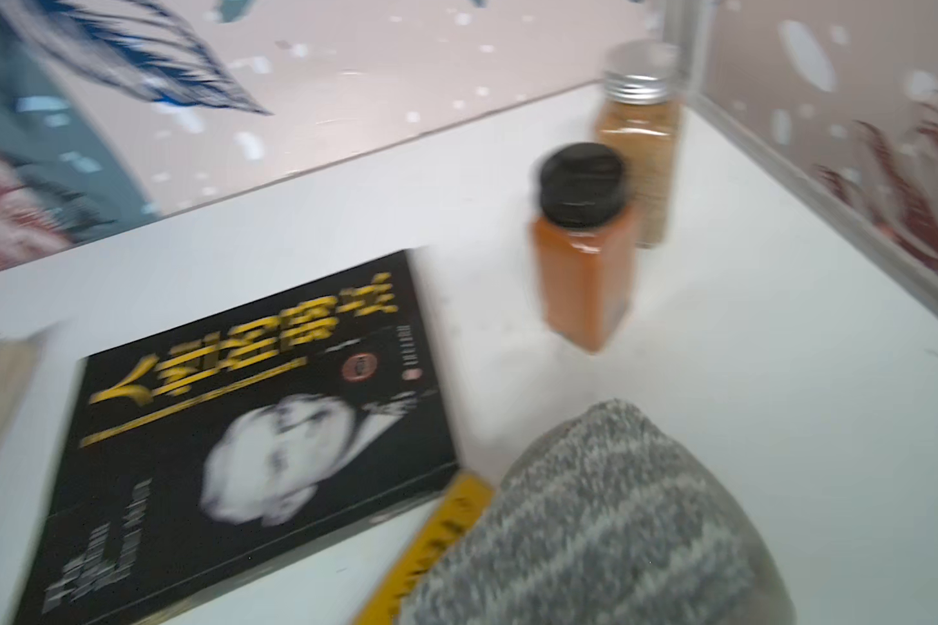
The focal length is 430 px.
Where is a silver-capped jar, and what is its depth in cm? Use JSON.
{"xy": [638, 145], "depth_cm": 23.6}
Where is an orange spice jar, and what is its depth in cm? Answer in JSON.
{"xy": [582, 263], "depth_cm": 19.8}
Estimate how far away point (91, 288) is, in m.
0.375
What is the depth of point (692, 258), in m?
0.260
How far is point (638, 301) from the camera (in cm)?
24.8
